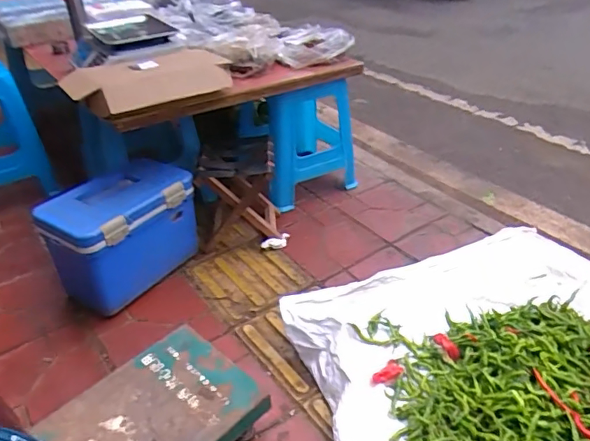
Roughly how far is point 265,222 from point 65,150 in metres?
1.038

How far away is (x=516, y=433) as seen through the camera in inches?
33.88

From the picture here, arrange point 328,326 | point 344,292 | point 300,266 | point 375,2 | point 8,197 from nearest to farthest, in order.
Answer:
point 328,326 → point 344,292 → point 300,266 → point 8,197 → point 375,2

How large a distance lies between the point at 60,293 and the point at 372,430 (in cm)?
89.0

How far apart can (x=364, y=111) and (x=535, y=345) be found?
4.596 feet

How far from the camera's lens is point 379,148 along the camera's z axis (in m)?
2.078

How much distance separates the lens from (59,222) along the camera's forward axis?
1.201 m

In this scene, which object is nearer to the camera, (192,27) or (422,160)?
(192,27)

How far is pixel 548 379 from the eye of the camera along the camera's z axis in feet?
3.088

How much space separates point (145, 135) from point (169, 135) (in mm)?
88

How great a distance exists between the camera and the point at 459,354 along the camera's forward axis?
1100mm

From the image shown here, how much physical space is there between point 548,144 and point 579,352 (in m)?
1.131

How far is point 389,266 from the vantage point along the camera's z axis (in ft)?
4.588

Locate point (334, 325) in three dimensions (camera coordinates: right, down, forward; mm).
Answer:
(91, 242, 1119)

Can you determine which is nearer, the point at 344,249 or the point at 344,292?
the point at 344,292

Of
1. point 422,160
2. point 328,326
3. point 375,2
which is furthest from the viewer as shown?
point 375,2

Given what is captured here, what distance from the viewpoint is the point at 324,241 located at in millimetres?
1514

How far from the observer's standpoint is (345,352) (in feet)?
3.684

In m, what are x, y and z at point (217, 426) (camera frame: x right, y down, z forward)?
(-0.146, 0.387, 0.910)

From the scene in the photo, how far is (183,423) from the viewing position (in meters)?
0.917

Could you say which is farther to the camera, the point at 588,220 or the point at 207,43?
the point at 588,220

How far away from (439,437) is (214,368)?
0.468 metres

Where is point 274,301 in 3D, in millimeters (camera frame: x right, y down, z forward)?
(-56, 219, 1318)
